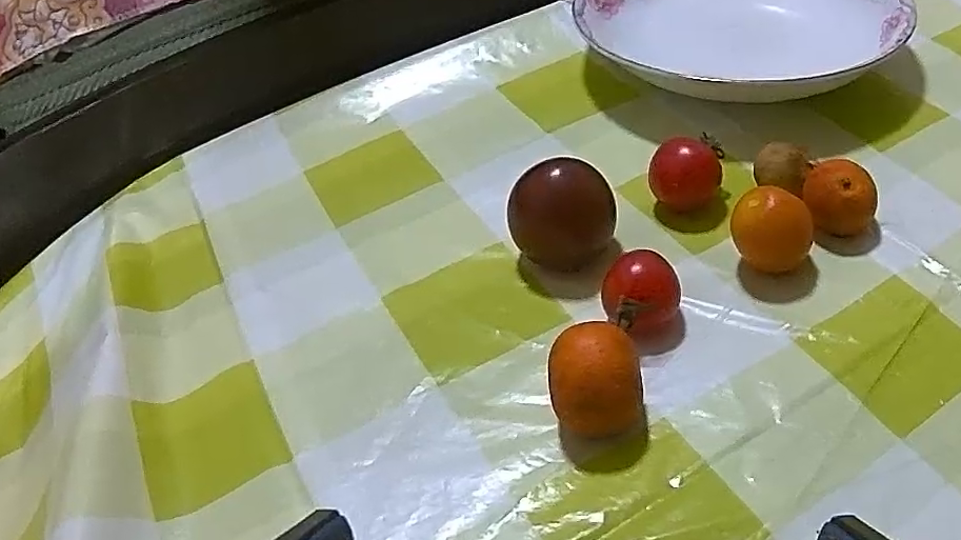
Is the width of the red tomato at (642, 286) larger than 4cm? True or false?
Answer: False.
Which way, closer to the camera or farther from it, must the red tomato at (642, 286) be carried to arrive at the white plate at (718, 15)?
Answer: farther
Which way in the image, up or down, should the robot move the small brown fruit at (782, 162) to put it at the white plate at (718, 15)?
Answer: up
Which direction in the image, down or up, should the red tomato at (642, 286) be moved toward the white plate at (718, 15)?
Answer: up
